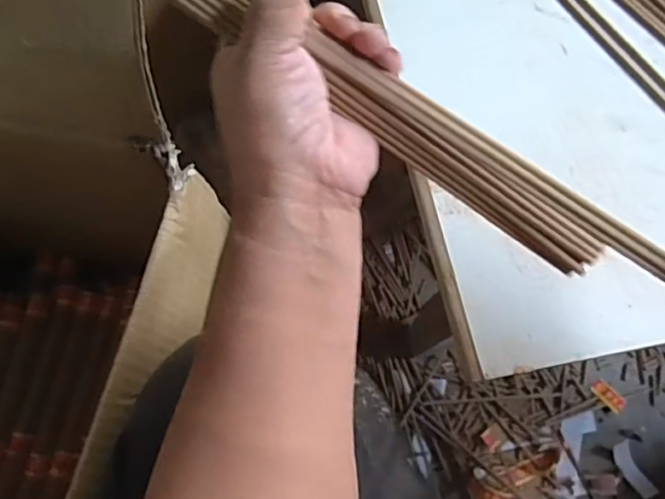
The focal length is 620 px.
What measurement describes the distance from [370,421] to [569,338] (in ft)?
0.401

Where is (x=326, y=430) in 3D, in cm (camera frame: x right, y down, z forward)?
(-0.2, 7.5, 26.9)

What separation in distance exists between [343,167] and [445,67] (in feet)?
0.646

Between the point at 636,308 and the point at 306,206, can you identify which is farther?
the point at 636,308

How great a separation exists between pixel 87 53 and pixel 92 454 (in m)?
0.227

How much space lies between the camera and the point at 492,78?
16.21 inches

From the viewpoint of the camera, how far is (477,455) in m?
0.739

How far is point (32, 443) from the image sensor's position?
2.143 ft

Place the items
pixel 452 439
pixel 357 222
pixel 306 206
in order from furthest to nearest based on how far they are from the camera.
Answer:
pixel 452 439 > pixel 357 222 > pixel 306 206

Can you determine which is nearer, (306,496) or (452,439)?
(306,496)

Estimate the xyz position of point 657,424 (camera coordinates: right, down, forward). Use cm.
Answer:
(38.4, 20.4, 75.3)

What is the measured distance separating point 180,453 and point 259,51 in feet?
0.539

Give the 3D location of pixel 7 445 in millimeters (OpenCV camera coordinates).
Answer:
(-331, 197, 652)

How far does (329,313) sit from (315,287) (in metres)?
0.013

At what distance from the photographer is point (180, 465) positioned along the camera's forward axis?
25.8 cm

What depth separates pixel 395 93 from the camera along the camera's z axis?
0.856ft

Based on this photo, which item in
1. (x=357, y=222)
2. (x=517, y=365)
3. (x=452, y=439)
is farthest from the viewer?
(x=452, y=439)

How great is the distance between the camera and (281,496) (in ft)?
0.826

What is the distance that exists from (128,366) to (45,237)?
15.76 inches

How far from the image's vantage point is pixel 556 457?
74.3 cm

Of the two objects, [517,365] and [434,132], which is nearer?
[434,132]

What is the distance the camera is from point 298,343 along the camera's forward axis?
256 millimetres

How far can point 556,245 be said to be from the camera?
0.910ft
